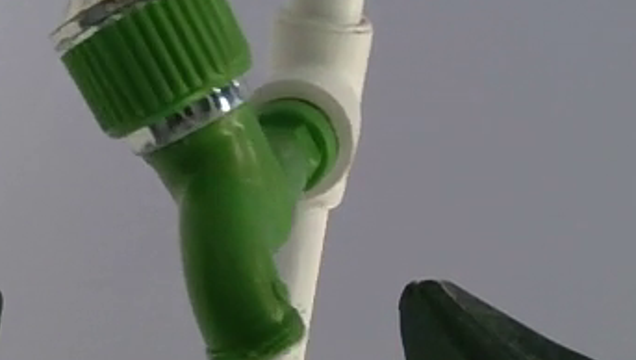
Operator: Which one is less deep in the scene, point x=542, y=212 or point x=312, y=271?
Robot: point x=312, y=271
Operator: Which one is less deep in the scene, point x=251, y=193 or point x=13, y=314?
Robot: point x=251, y=193
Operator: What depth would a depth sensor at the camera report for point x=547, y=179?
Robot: 0.667 m
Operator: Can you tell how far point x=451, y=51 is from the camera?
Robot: 0.672 m
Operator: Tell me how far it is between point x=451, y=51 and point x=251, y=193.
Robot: 0.534 m
